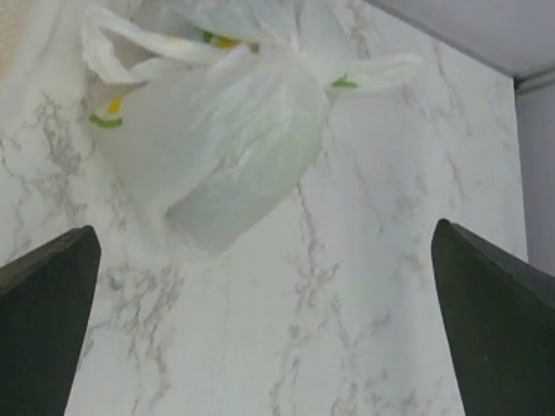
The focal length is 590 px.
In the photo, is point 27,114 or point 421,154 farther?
point 421,154

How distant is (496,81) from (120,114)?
66.4 centimetres

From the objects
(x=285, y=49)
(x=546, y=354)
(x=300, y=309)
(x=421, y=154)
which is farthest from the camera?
(x=421, y=154)

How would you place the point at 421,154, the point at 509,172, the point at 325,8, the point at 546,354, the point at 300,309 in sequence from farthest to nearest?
1. the point at 509,172
2. the point at 421,154
3. the point at 300,309
4. the point at 325,8
5. the point at 546,354

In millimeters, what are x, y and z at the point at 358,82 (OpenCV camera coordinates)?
(77, -118, 546)

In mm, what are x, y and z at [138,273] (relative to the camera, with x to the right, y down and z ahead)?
(-119, 55, 502)

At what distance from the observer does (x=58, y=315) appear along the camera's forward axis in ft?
0.400

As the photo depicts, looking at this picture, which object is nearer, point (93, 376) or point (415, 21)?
point (93, 376)

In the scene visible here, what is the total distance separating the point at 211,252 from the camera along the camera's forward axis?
512 millimetres

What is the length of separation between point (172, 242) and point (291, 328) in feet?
0.506

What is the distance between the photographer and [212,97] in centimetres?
42.6

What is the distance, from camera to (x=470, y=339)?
0.411ft

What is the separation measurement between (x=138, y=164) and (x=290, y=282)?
8.49 inches

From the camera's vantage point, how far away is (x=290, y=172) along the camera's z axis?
0.476 m

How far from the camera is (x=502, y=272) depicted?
0.375 feet

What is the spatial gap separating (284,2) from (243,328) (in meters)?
0.299

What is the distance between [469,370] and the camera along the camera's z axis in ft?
0.416

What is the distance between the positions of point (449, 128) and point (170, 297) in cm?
48.2

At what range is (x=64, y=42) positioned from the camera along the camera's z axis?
0.492m

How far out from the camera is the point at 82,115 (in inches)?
19.40

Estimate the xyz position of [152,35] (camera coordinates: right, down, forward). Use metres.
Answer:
(-0.093, -0.129, 0.426)

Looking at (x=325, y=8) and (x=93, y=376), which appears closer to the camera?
(x=93, y=376)

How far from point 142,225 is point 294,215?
0.565ft
